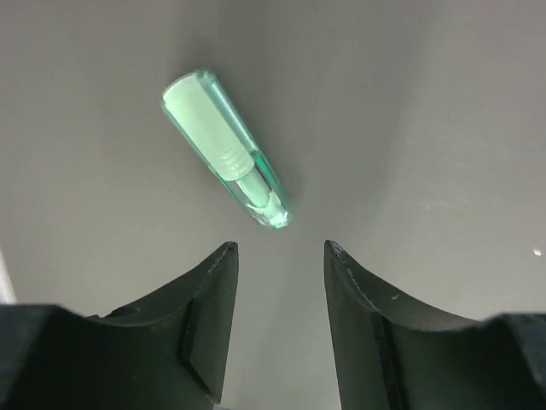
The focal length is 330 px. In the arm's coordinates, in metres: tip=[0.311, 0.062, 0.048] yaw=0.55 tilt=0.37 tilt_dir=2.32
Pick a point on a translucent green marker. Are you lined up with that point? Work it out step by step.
Translucent green marker: pixel (225, 150)
Going straight down, the gripper lands at: (283, 217)
Gap right in the picture ≈ -0.026 m
Gap up in the picture ≈ 0.038 m
Picture right, in the arm's axes = (cos(yaw), sin(yaw)) = (cos(0.55), sin(0.55)) = (0.853, 0.523)
Picture up, in the arm's axes = (-sin(yaw), cos(yaw)) = (-0.523, 0.853)
Move = gap right * picture right + gap up * picture up = -0.026 * (0.853, 0.523) + 0.038 * (-0.523, 0.853) = (-0.042, 0.019) m
Goal = tip + move = (0.311, 0.062) + (-0.042, 0.019) = (0.269, 0.081) m
Distance to move = sqrt((-0.042)^2 + 0.019^2) = 0.046 m
Lined up (within 0.02 m)? 0.046 >= 0.02, so no
